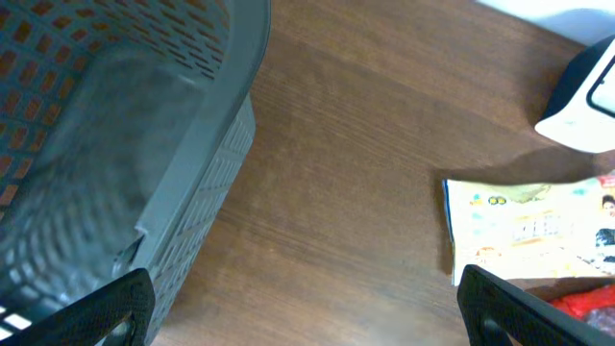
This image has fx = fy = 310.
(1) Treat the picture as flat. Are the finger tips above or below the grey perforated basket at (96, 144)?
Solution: below
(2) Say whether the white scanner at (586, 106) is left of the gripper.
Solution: no
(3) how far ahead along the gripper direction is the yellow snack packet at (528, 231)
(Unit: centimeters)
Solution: 24.4 centimeters
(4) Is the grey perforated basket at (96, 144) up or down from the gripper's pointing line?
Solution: down
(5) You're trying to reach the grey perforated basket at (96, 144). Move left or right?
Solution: left
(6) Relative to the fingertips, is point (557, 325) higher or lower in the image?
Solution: lower
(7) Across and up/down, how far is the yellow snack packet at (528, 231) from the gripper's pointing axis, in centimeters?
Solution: right by 27.4 centimeters and down by 16.1 centimeters
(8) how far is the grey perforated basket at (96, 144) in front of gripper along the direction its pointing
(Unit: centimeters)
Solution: 30.3 centimeters
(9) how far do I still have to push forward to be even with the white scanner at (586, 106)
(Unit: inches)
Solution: 11.3 inches
